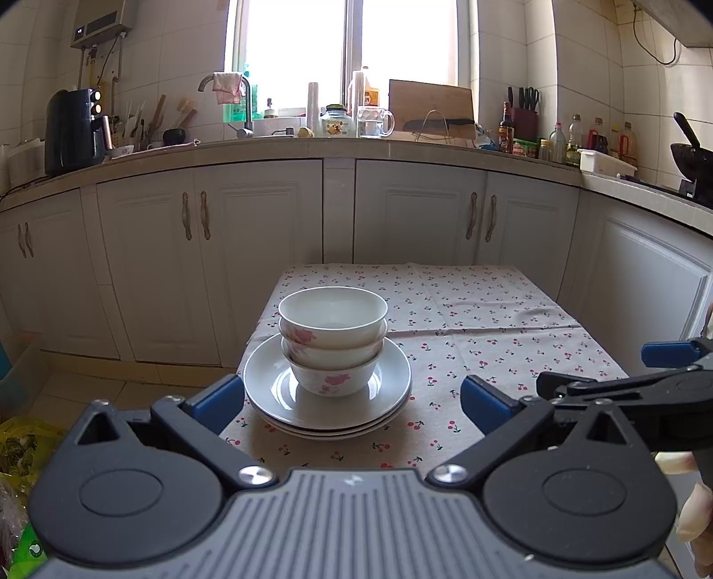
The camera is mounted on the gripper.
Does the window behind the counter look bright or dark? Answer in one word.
Bright

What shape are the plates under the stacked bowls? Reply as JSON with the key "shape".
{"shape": "round"}

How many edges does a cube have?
A cube has 12 edges.

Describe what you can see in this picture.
Your gripper faces a table with a patterned cloth, where three bowls are stacked on plates, in a kitchen with pale cabinets and a cluttered counter below a window.

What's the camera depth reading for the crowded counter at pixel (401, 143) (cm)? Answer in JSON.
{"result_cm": 77.7}

